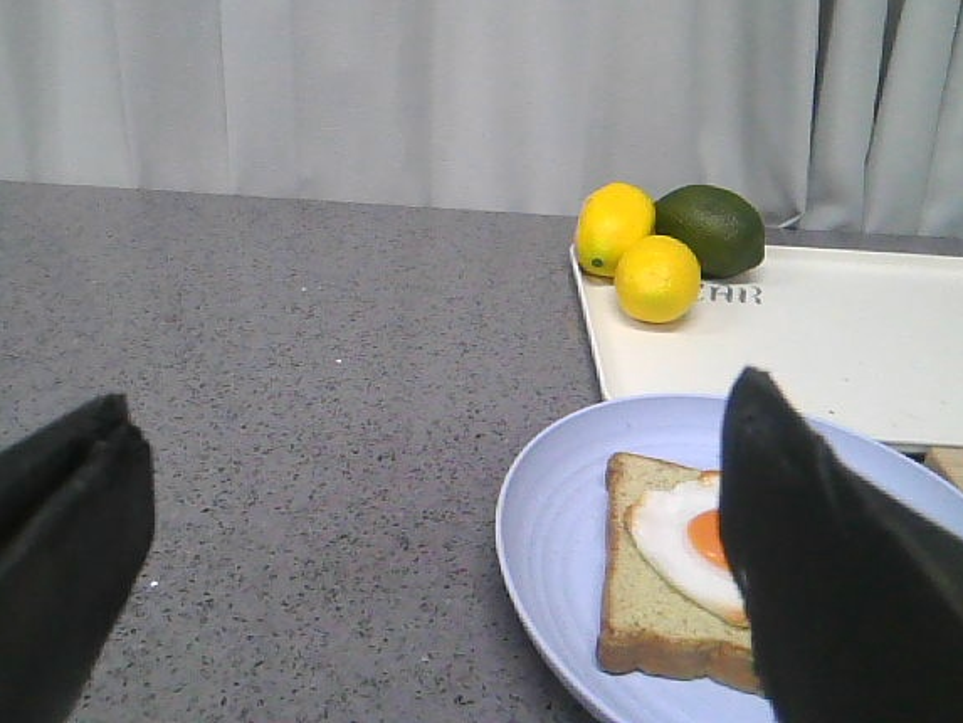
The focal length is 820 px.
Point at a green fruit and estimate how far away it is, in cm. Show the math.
Position in the image: (708, 217)
Opposite edges: (675, 190), (753, 266)
Size in the image = sqrt((753 - 675)^2 + (266 - 190)^2) = 109 px
Actual size: about 8.3 cm
Depth = focal length * actual size / size in the image = 820 * 8.3 / 109 = 62.4 cm
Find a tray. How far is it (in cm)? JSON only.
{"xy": [876, 340], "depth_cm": 58.3}
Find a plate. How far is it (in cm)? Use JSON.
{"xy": [553, 496], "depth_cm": 39.5}
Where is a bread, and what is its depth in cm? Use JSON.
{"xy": [654, 631], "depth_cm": 31.3}
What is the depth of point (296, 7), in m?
0.686
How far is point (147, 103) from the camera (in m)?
0.725
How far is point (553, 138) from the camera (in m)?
0.743
